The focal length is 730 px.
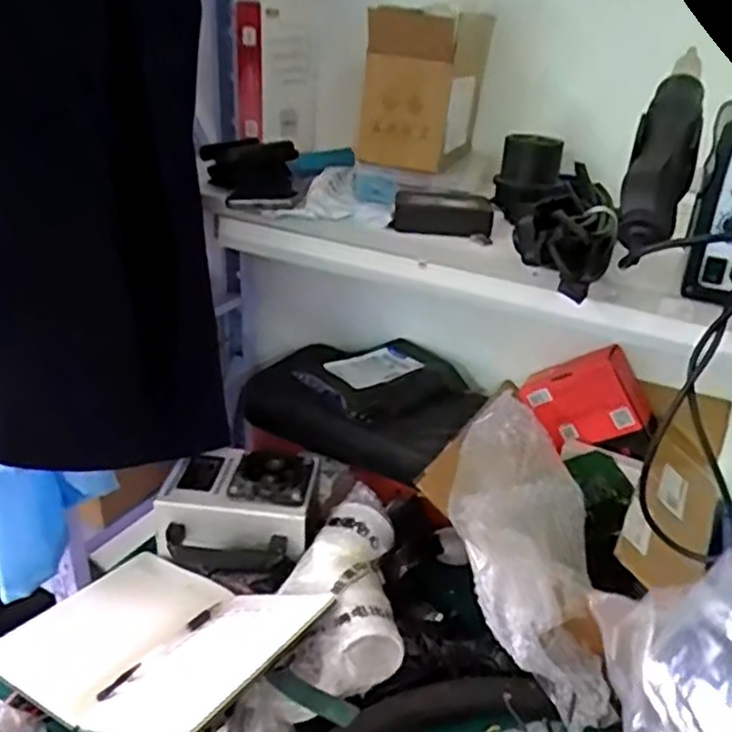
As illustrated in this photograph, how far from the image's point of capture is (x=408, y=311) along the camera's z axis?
1297 mm

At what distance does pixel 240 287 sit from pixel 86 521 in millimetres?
417

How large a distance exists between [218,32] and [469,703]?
894 millimetres

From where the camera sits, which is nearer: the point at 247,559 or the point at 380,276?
the point at 380,276

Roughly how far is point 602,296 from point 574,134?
0.38 metres

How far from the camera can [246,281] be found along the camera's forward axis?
115.2cm

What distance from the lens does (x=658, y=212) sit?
19.82 inches

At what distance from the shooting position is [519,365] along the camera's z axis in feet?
4.47

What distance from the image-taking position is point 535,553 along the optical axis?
683 millimetres

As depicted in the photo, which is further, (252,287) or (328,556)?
(252,287)

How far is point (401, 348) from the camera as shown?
1052 mm

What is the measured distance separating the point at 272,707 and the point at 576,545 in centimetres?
33.7

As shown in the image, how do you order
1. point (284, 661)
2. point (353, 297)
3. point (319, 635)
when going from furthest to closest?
1. point (353, 297)
2. point (319, 635)
3. point (284, 661)

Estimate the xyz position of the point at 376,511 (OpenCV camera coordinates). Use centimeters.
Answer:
(1.2, 17.1, 85.3)

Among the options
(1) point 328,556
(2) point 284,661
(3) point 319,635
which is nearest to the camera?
(2) point 284,661

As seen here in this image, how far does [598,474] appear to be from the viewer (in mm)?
881

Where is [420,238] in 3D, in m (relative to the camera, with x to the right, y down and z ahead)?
(0.052, -0.124, 0.702)

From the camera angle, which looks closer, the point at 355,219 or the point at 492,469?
the point at 355,219

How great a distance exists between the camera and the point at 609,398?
90.5cm

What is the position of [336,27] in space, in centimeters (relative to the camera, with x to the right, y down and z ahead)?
(-3.5, -40.6, 87.0)

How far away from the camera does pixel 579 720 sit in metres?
0.65

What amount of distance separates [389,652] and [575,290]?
0.38 m

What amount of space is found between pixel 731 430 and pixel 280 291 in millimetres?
694
